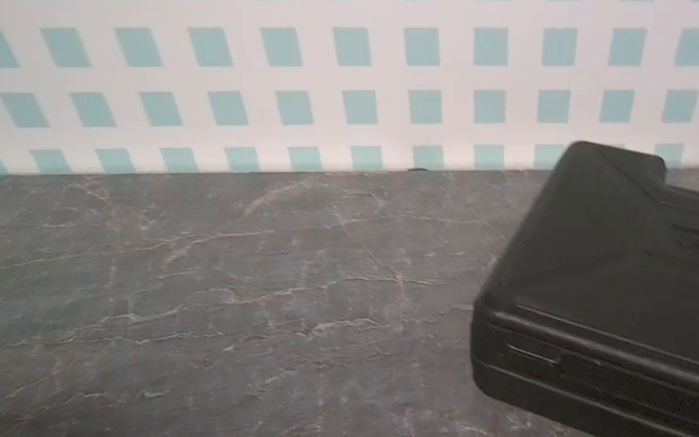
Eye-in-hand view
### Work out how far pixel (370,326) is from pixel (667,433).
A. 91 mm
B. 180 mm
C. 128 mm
B

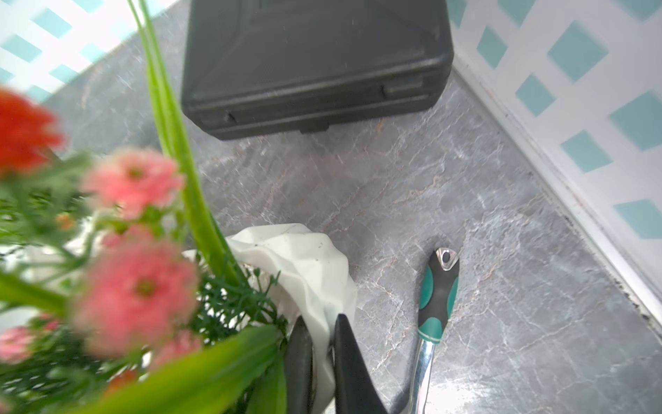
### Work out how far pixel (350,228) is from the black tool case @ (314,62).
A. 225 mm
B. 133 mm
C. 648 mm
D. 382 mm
B

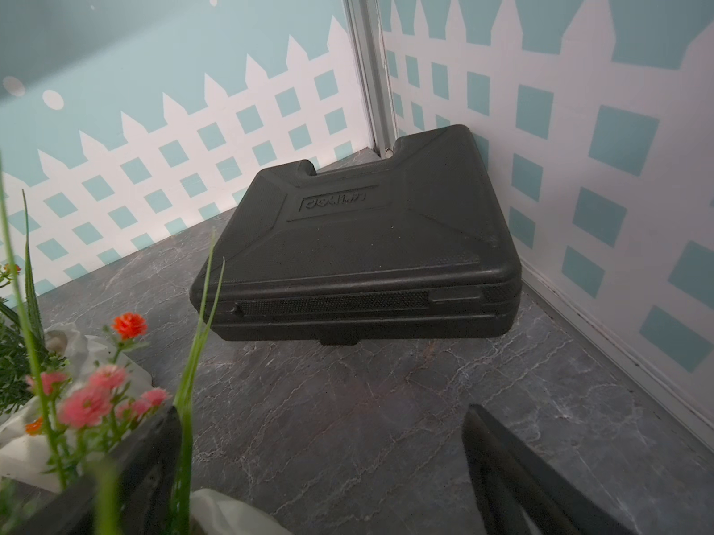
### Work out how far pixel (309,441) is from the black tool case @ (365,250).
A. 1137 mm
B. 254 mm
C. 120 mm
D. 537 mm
C

